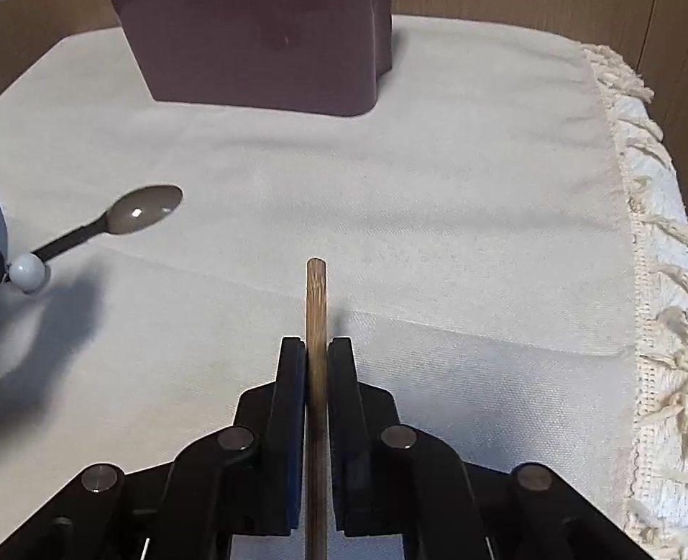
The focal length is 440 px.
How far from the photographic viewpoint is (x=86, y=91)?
0.317 meters

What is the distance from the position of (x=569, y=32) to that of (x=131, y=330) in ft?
1.297

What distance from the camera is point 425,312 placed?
0.580 feet

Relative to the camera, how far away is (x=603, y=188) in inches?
7.89

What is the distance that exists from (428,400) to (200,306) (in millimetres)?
104

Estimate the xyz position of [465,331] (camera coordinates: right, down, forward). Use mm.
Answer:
(48, 21, 170)

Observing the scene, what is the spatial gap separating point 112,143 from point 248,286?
0.169 meters

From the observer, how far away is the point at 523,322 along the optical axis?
0.552 ft

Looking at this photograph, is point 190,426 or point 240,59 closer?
point 190,426

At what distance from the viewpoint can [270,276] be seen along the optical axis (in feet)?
0.636

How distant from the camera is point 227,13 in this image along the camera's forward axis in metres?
0.213

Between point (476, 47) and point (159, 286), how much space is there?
0.912ft

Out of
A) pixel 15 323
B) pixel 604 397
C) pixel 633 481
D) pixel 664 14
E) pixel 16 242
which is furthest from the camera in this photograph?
pixel 664 14

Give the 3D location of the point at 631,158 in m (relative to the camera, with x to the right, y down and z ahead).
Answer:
(0.168, -0.065, 0.209)

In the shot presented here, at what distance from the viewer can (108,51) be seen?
0.359 meters

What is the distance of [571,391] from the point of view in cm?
15.0

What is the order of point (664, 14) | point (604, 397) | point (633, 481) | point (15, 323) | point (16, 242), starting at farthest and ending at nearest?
point (664, 14), point (16, 242), point (15, 323), point (604, 397), point (633, 481)

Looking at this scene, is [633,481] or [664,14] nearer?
[633,481]

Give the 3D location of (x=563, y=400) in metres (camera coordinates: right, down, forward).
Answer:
(0.083, 0.047, 0.148)

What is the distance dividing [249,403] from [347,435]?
0.080 ft

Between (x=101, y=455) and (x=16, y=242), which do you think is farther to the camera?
(x=16, y=242)

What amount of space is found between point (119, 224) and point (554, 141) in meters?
0.250

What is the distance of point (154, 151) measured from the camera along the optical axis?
25.5cm
